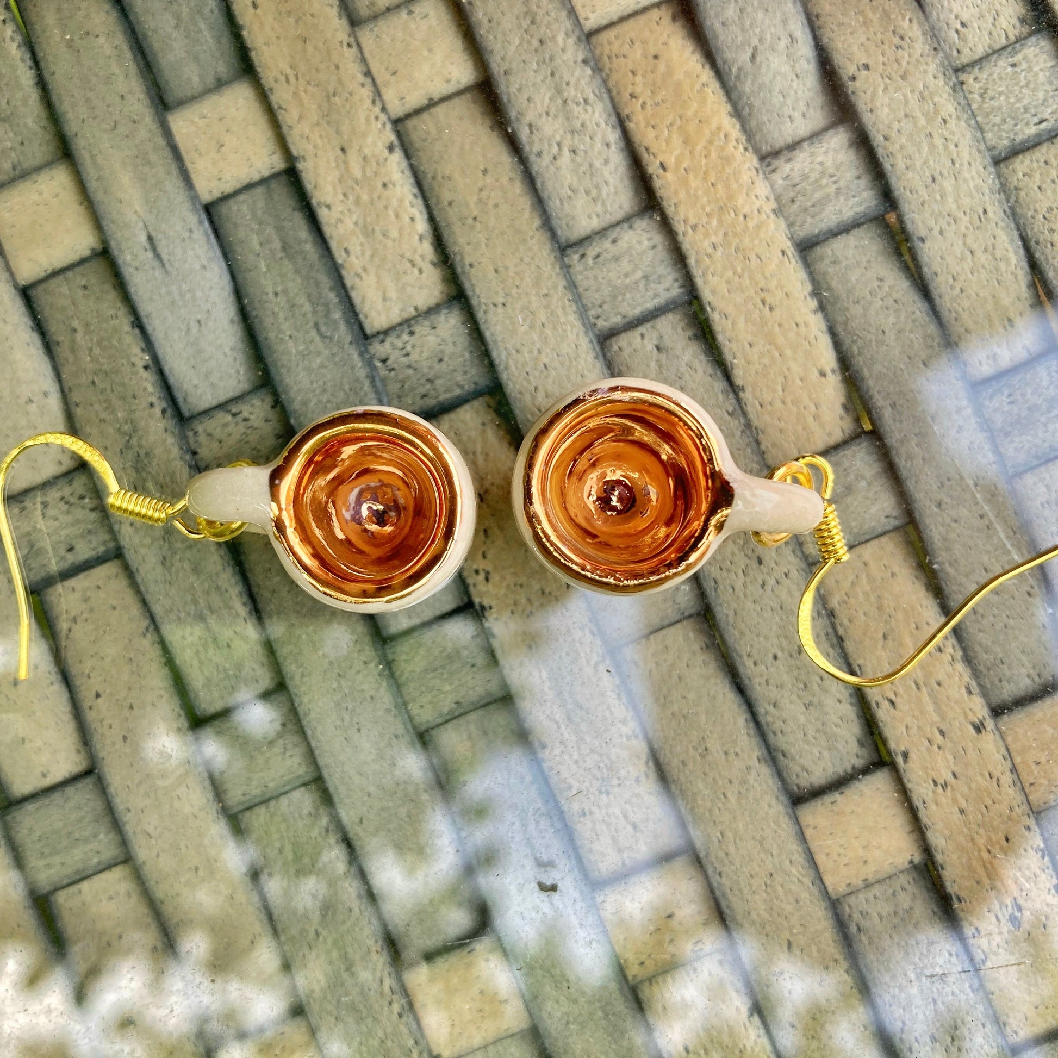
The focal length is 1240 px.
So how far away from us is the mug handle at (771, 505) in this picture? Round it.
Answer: About 0.08 meters.
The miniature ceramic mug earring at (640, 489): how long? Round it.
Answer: Probably 0.02 meters.
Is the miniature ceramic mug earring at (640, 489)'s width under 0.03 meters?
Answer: yes
